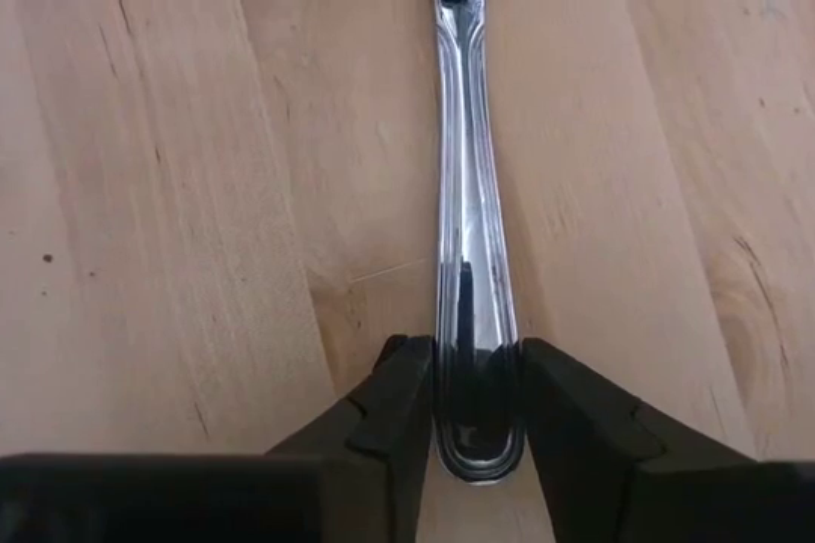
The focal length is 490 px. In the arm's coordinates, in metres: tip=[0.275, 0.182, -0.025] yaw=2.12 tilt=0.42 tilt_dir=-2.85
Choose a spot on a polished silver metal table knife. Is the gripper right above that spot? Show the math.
Polished silver metal table knife: pixel (468, 227)
Spot straight below the gripper: (483, 357)
Offset right in the image ≈ -0.005 m
Offset up in the image ≈ 0.028 m
Image right, in the arm's axes = (cos(yaw), sin(yaw)) = (cos(2.12), sin(2.12)) = (-0.522, 0.853)
Image up, in the arm's axes = (-sin(yaw), cos(yaw)) = (-0.853, -0.522)
Move = offset right * image right + offset up * image up = -0.005 * (-0.522, 0.853) + 0.028 * (-0.853, -0.522) = (-0.021, -0.019) m
Target = tip + move = (0.275, 0.182) + (-0.021, -0.019) = (0.254, 0.163) m
Length of the move = sqrt((-0.021)^2 + (-0.019)^2) = 0.028 m
Lined up (within 0.02 m)? 0.028 >= 0.02, so no
